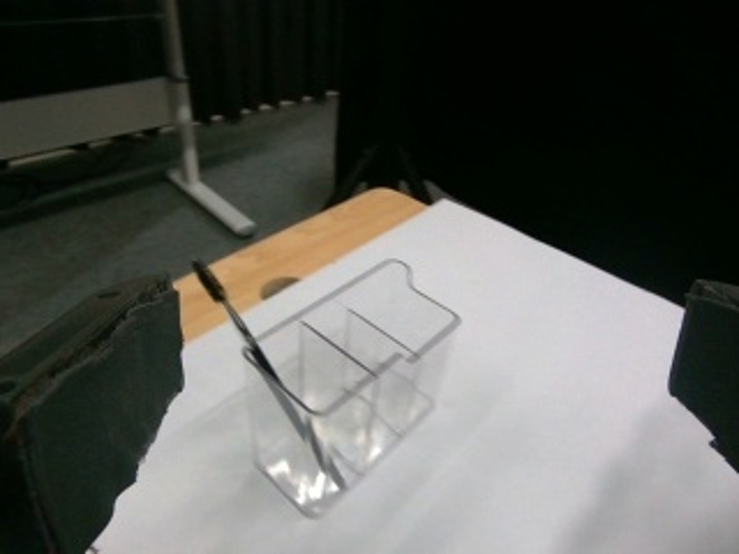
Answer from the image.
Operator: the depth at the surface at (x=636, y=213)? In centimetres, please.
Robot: About 112.2 cm.
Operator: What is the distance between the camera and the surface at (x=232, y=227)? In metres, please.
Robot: Approximately 1.591 m.
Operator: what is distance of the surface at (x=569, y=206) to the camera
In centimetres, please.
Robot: I'd estimate 123.5 cm.
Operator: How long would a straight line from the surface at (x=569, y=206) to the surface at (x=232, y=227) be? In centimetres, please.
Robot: It's about 99.8 cm.
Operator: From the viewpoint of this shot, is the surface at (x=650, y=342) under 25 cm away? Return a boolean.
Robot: False
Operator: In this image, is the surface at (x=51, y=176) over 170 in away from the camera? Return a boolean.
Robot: False
